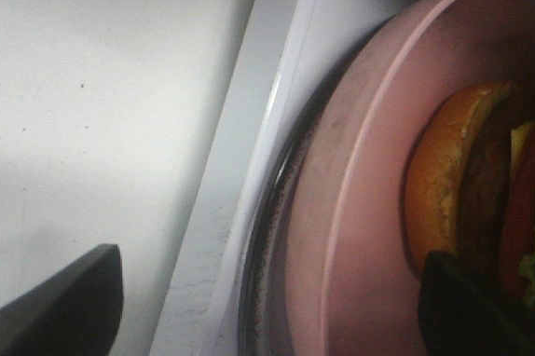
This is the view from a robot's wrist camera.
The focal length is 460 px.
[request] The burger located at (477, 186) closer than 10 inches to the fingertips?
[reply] yep
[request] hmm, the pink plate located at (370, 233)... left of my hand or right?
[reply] Looks like right.
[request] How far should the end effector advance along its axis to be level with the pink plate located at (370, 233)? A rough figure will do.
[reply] Still 3 inches.
